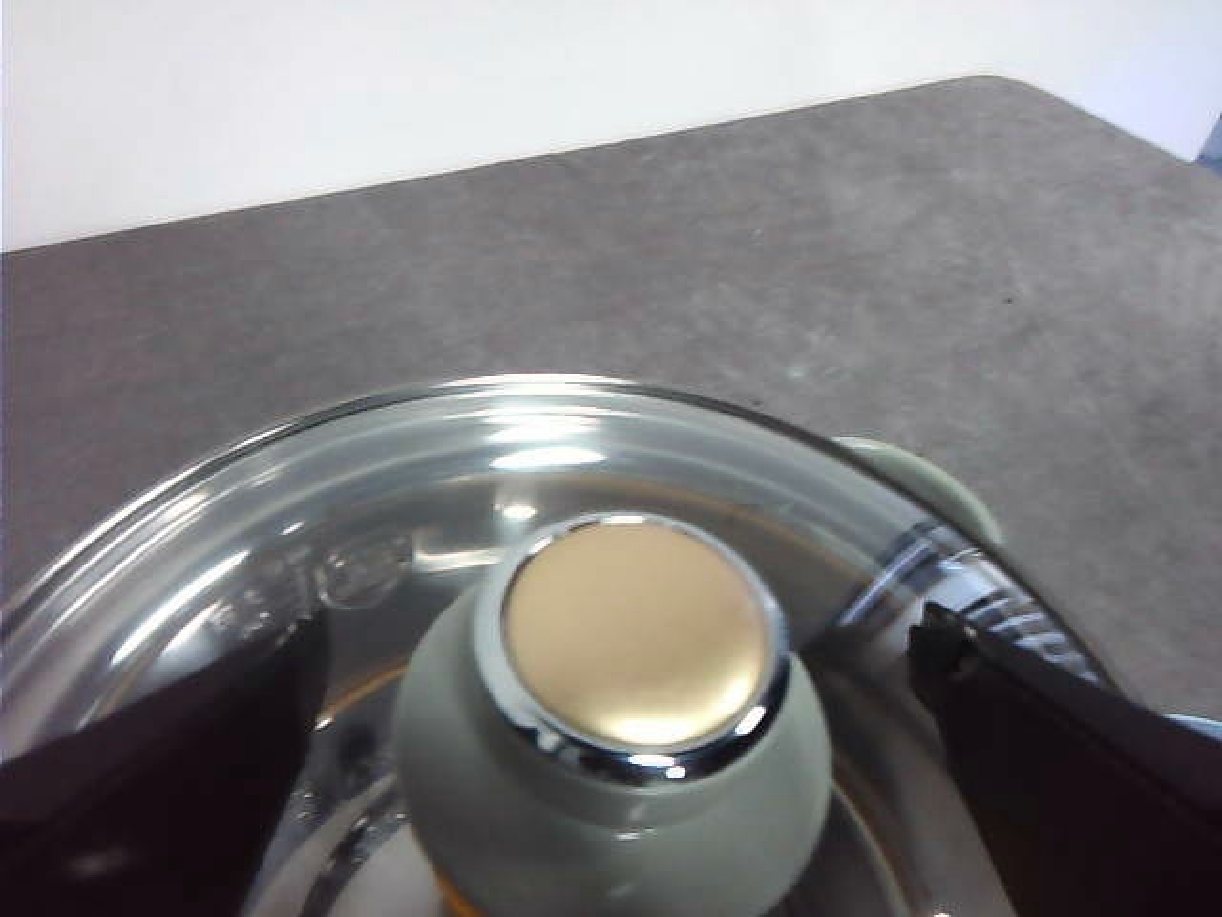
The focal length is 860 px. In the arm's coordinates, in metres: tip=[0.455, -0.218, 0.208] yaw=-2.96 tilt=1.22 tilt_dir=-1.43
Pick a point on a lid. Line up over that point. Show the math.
Lid: at (363, 511)
Spot straight below the gripper: (624, 634)
Offset right in the picture ≈ -0.063 m
Offset up in the picture ≈ 0.083 m
Picture right, in the arm's axes = (cos(yaw), sin(yaw)) = (cos(-2.96), sin(-2.96)) = (-0.984, -0.181)
Picture up, in the arm's axes = (-sin(yaw), cos(yaw)) = (0.181, -0.984)
Move = offset right × picture right + offset up × picture up = -0.063 × (-0.984, -0.181) + 0.083 × (0.181, -0.984) = (0.077, -0.070) m
New position = tip + move = (0.455, -0.218) + (0.077, -0.070) = (0.532, -0.288) m
Length of the move = √(0.077² + (-0.070)²) = 0.104 m
Lined up already (within 0.02 m)? 0.104 ≥ 0.02, so no
